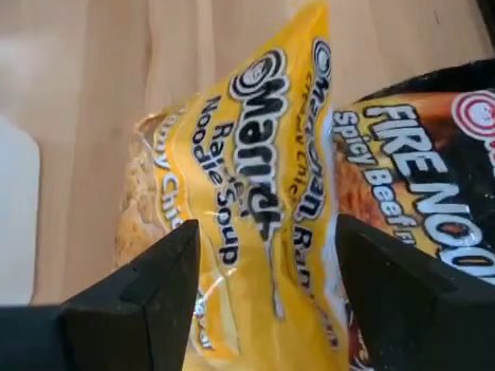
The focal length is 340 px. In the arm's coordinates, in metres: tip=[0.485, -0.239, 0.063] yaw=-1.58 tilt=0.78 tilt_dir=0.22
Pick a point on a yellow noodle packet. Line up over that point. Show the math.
Yellow noodle packet: at (251, 202)
Where the gripper would land: (262, 237)
Gap right in the image ~ -0.002 m
Gap up in the image ~ 0.012 m
Image right, in the arm's axes = (cos(yaw), sin(yaw)) = (cos(-1.58), sin(-1.58)) = (-0.009, -1.000)
Image up, in the arm's axes = (-sin(yaw), cos(yaw)) = (1.000, -0.009)
Move = gap right * image right + gap up * image up = -0.002 * (-0.009, -1.000) + 0.012 * (1.000, -0.009) = (0.012, 0.002) m
Goal = tip + move = (0.485, -0.239) + (0.012, 0.002) = (0.497, -0.237) m
Distance to move = sqrt(0.012**2 + 0.002**2) = 0.012 m
Lined up to begin with (within 0.02 m)? 0.012 < 0.02, so yes
